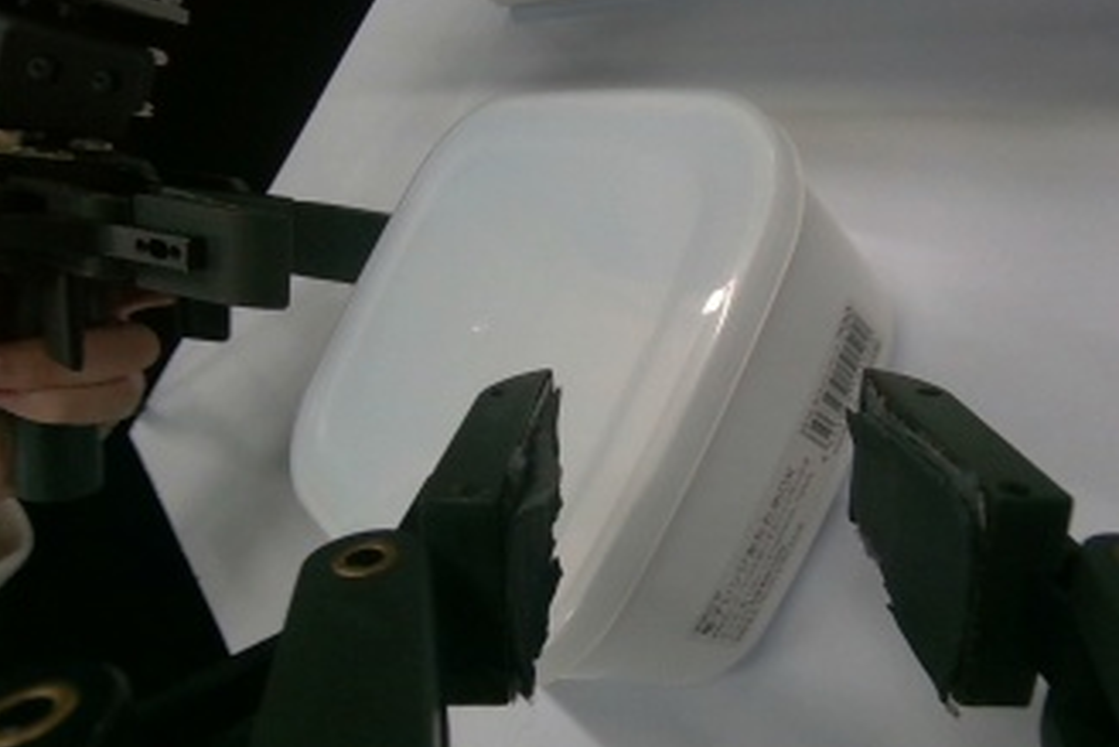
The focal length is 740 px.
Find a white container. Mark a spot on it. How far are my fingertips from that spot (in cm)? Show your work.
Where the fingertips would meet: at (702, 431), depth ≈ 11.2 cm
White container: at (612, 250), depth ≈ 13.8 cm
Ahead = object depth - fingertip depth = 13.8 - 11.2 = 2.6 cm
Right of the fingertips ≈ -1.5 cm
Down from the fingertips ≈ -3.2 cm
Distance = √(ahead² + right² + down²) = √(2.6² + (-1.5)² + (-3.2)²) = 4.4 cm
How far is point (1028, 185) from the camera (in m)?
0.162
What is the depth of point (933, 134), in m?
0.182
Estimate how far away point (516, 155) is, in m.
0.169
